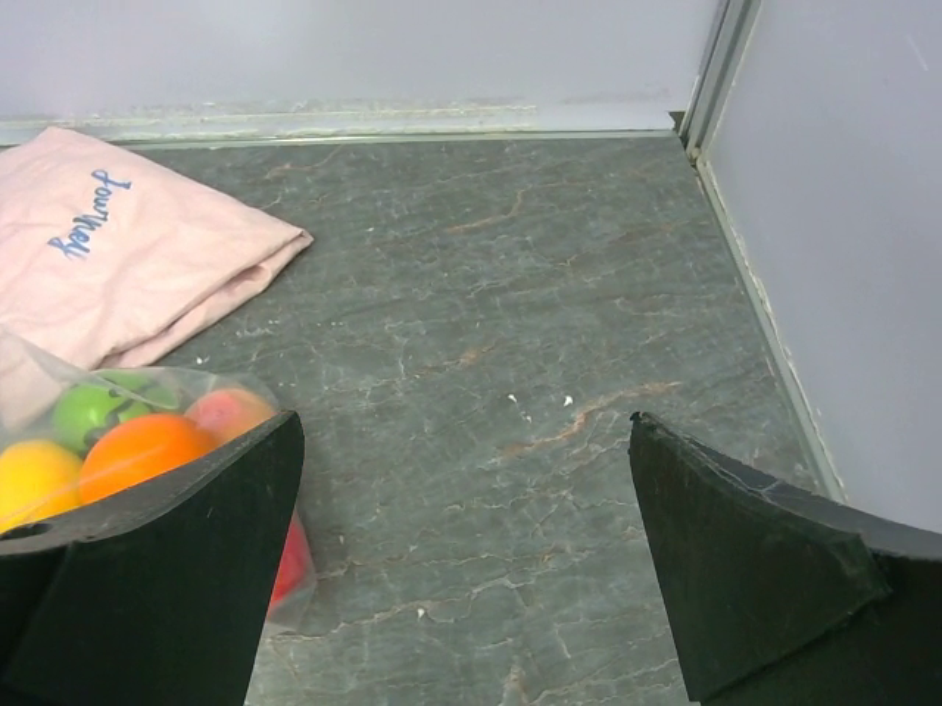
Am I, at my fingertips, closer than 0.6 metres to the yellow fruit at (37, 469)? True or false?
Answer:
True
Would lining up on the green fruit at (90, 408) mean heading right? True or false?
Answer:
False
how far till the fingertips are even with the orange fruit at (152, 444)
[meters]
Answer:
About 0.086 metres along the axis.
